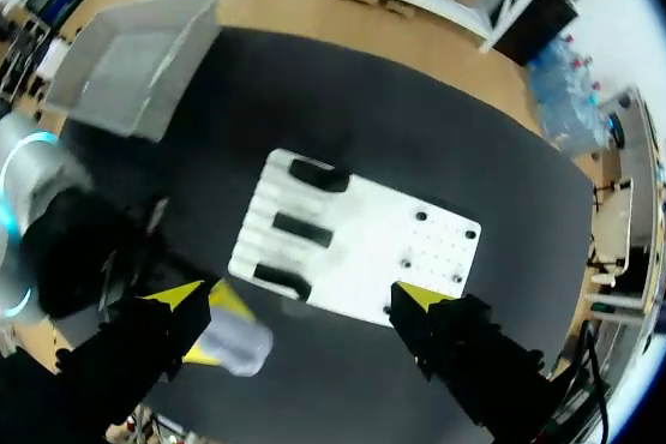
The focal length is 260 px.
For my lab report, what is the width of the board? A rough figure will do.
16 centimeters
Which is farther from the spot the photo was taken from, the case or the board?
the board
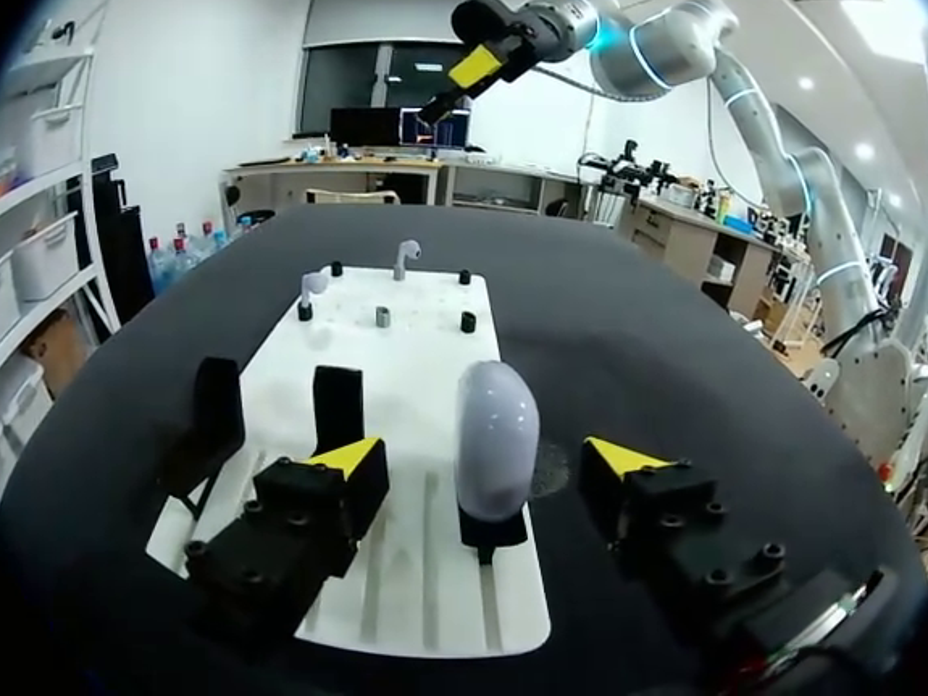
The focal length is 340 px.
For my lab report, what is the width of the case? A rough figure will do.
2 centimeters
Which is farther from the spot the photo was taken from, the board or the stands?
the board
